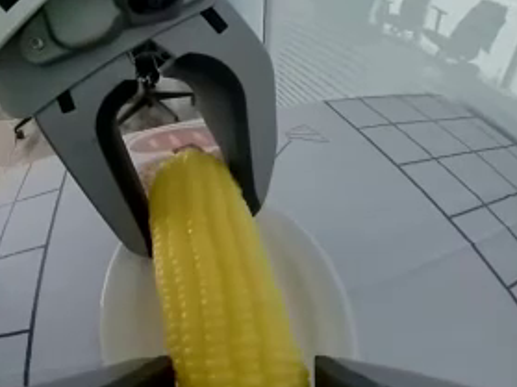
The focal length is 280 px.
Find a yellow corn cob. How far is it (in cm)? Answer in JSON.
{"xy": [241, 376], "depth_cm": 7.5}
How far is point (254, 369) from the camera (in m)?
0.076
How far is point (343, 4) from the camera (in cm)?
50.8
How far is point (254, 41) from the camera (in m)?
0.115
